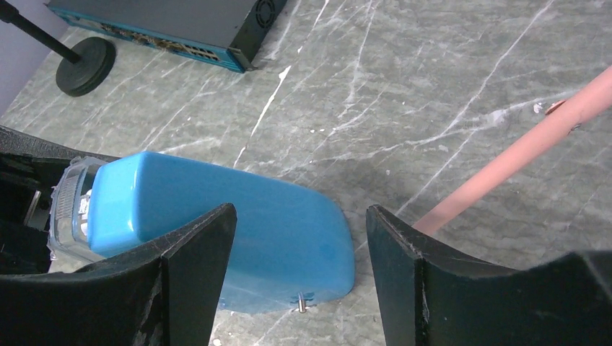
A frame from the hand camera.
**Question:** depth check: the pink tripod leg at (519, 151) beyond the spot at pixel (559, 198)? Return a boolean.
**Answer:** False

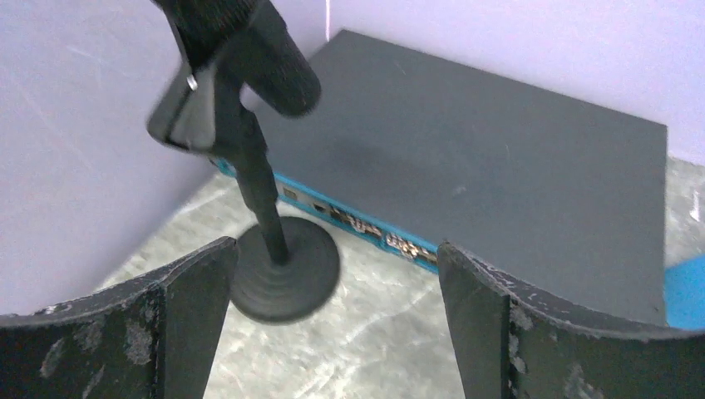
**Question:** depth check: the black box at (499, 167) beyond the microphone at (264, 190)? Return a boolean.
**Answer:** True

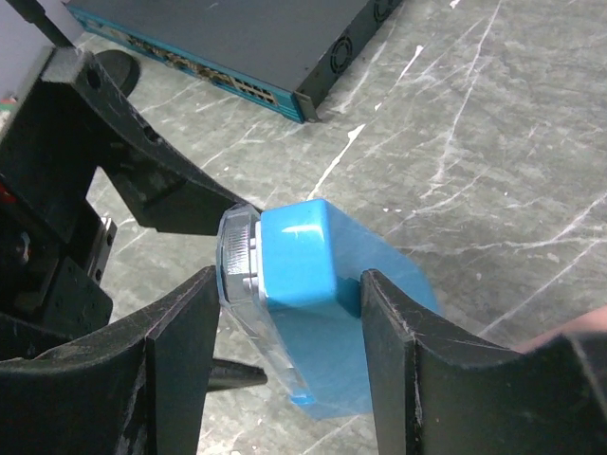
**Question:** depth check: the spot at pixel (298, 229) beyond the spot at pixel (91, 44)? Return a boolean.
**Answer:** False

